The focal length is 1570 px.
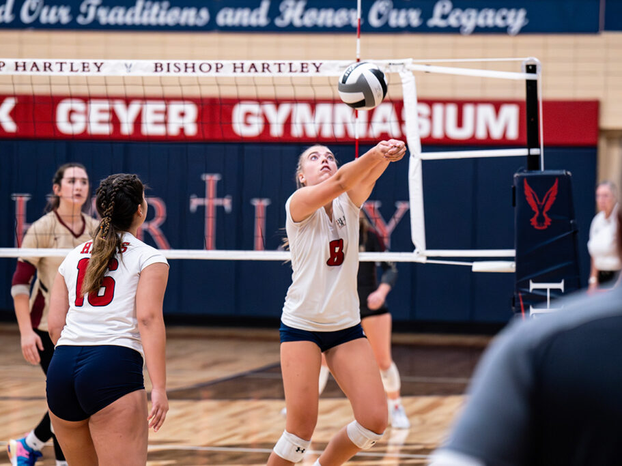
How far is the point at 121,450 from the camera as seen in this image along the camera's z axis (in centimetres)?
590

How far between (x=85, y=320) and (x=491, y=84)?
1548 centimetres

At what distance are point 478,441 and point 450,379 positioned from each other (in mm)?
14216

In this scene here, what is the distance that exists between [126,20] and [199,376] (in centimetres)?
706

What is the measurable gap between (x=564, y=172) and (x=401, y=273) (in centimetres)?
1217

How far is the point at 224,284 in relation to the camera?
71.4 feet

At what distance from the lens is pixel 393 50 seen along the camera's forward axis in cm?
2132

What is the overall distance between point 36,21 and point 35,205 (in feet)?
8.58

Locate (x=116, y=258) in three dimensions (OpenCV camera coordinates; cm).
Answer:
(-78, 10, 627)

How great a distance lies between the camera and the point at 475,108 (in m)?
20.9

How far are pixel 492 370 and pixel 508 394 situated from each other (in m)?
0.05

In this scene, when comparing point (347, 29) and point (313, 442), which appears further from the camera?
point (347, 29)

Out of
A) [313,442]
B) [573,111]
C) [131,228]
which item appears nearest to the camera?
[131,228]

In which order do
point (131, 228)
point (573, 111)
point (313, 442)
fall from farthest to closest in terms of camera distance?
1. point (573, 111)
2. point (313, 442)
3. point (131, 228)

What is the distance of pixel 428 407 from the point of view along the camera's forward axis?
1382 centimetres

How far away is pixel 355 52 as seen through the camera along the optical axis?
69.7 ft

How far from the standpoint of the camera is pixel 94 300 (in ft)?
20.2

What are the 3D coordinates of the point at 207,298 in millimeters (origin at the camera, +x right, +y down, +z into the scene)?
(-1438, 908, 21792)

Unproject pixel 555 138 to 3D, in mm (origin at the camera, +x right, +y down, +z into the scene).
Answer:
(3201, -1234, 20620)

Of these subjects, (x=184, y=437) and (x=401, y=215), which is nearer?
(x=184, y=437)

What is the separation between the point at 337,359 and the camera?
304 inches

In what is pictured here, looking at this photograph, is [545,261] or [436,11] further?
[436,11]

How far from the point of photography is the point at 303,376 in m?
7.57
